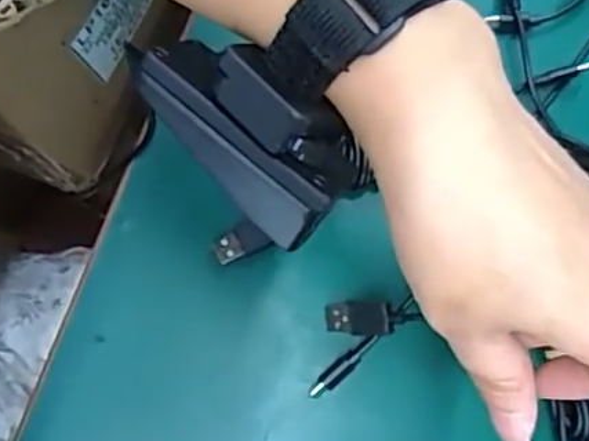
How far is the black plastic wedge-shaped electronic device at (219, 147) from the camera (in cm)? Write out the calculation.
Opposite edges: (151, 49), (305, 240)
Physical size ≈ 7.1 cm
Size in pixels = √((305 - 151)² + (240 - 49)²) = 245 px
Focal length ≈ 770 px
Distance = focal length × physical size / size in pixels = 770 × 7.1 / 245 = 22.3 cm
